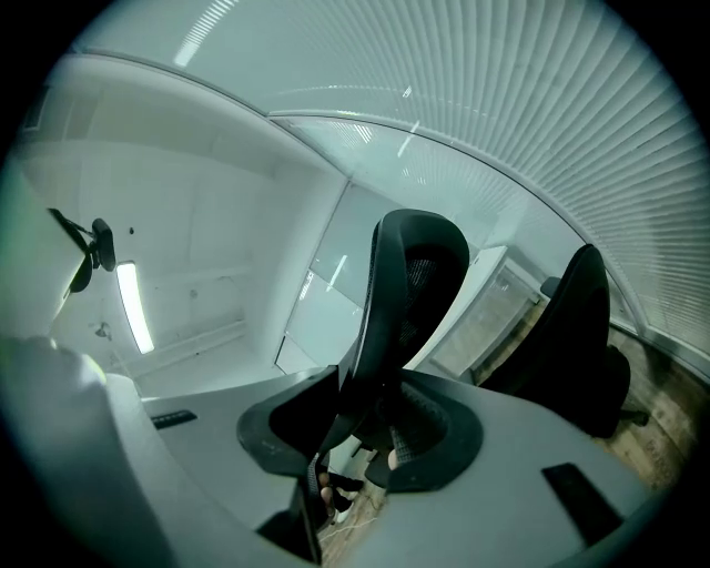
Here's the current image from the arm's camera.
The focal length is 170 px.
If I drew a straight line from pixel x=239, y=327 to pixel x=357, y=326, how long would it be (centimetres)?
Roughly 294.0 cm in a straight line.

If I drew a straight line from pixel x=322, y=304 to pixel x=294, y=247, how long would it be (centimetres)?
Roughly 100.2 cm in a straight line.

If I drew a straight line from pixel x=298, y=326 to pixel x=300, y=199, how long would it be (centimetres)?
Roughly 206.8 cm in a straight line.

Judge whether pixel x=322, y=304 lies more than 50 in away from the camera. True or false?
True.

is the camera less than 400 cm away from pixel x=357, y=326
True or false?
True.

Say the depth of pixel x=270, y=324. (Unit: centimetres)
Around 305.2 cm.

